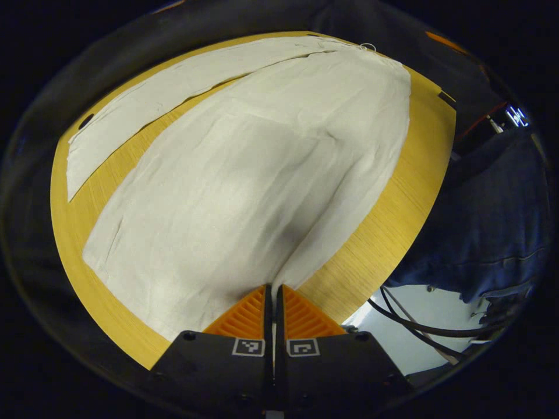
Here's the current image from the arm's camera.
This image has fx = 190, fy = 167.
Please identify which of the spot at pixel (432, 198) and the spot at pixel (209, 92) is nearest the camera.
the spot at pixel (432, 198)
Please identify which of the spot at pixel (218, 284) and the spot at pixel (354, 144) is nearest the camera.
the spot at pixel (218, 284)
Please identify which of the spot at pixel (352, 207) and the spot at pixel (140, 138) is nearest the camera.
the spot at pixel (352, 207)
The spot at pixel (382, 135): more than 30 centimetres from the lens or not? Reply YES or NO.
NO
